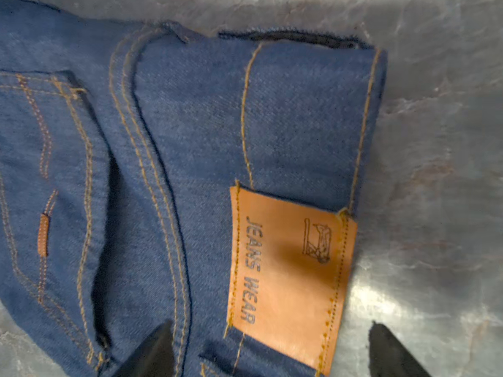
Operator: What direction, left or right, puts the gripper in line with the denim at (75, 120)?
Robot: left
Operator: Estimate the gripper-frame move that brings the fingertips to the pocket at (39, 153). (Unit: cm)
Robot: left 13.0 cm / up 2.7 cm / forward 9.2 cm
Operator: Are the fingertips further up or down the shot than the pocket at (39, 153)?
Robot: down
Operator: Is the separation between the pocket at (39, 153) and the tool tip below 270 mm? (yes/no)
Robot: yes
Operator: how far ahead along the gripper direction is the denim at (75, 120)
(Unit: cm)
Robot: 7.6 cm
